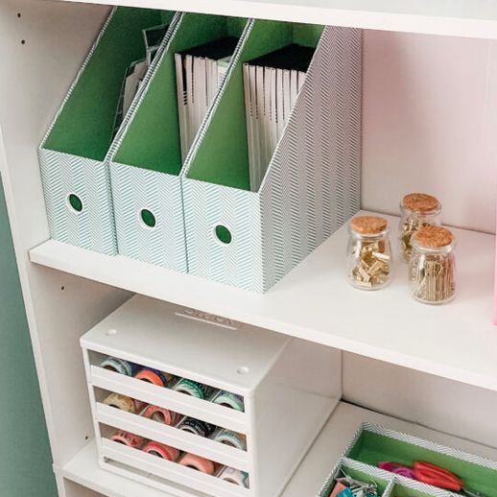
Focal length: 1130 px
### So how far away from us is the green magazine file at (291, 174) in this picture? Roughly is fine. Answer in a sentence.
The green magazine file at (291, 174) is at a depth of 1.2 m.

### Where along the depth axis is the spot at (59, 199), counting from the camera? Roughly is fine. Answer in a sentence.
From the viewpoint of this photo, the spot at (59, 199) is 1.2 m away.

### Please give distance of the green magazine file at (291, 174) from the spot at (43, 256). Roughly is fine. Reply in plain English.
Straight-line distance, the green magazine file at (291, 174) to the spot at (43, 256): 0.3 m.

